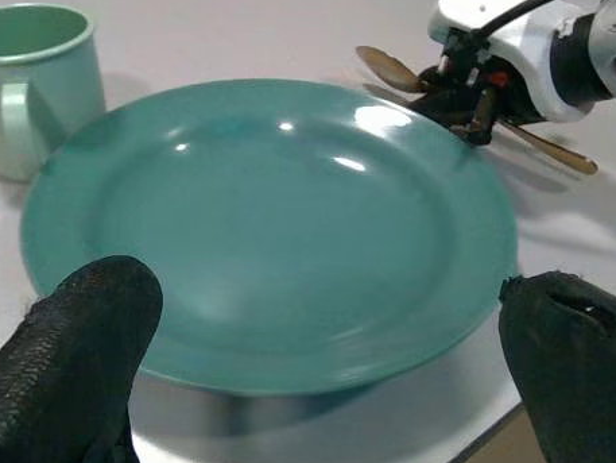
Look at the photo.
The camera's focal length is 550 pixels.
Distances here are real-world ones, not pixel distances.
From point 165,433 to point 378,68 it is 292 millimetres.
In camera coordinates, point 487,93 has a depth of 316 millimetres.
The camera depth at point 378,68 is 394 millimetres.
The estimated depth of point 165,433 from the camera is 200 millimetres.
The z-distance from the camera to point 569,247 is 293 millimetres.
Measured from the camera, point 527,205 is 316 millimetres away.
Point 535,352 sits 88 millimetres from the camera.
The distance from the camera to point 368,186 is 307 millimetres.
